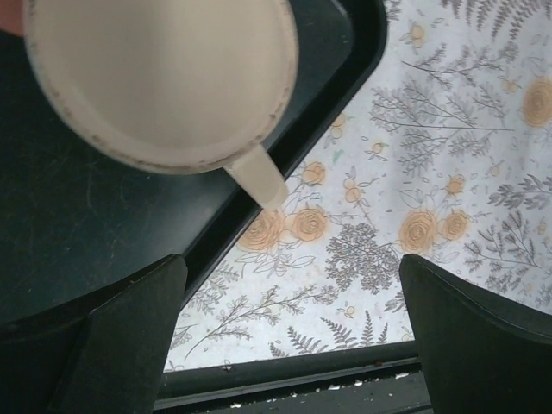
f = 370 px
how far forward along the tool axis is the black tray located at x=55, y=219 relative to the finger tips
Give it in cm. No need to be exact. Looking down the gripper's axis, the fingertips are behind the black tray located at x=55, y=219 by 6 centimetres.
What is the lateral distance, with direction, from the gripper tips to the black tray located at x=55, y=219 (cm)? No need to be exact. Seen from the wrist camera, the black tray located at x=55, y=219 is offset from the fingertips by 15 centimetres to the left.
